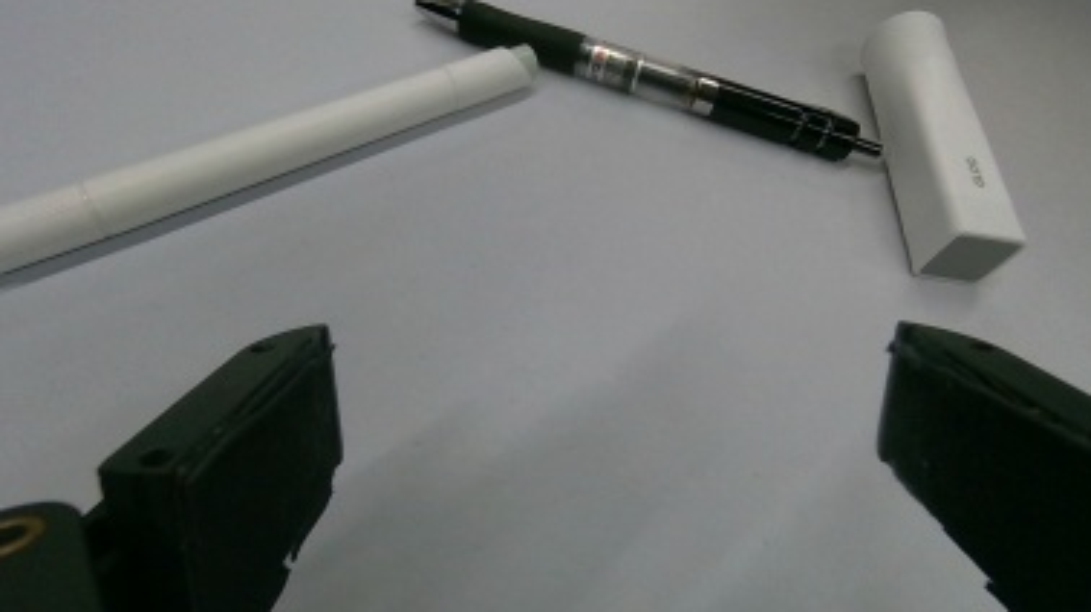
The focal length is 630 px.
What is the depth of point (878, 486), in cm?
13.6
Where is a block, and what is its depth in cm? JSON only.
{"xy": [942, 142], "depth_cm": 16.8}
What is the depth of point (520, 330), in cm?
14.5
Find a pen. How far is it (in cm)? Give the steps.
Pixel: (653, 79)
Edge pixels: (416, 1), (880, 151)
Span in pixels = √((880 - 416)² + (151 - 1)²) = 488 px
Physical span ≈ 14.7 cm
Distance = focal length · physical span / span in pixels = 630 · 14.7 / 488 = 19.0 cm
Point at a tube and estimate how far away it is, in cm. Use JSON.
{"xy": [235, 154], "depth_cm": 14.8}
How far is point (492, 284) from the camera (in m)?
0.151
